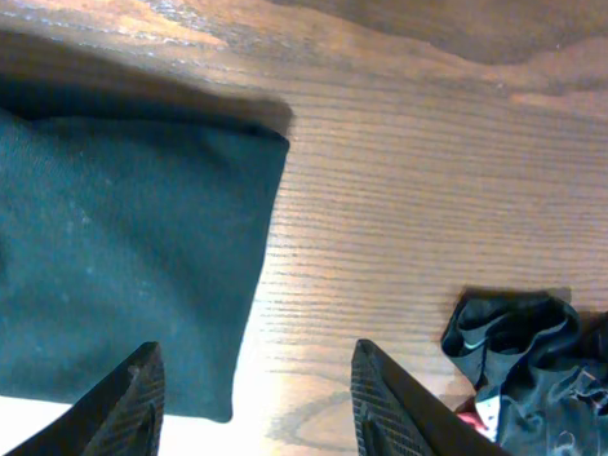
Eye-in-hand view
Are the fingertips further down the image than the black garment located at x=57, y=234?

Yes.

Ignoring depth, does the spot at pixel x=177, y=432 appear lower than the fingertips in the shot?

Yes.

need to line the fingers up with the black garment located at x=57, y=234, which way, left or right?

Hmm, left.

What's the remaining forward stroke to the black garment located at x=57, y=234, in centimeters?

8.6 centimeters from the fingertips.

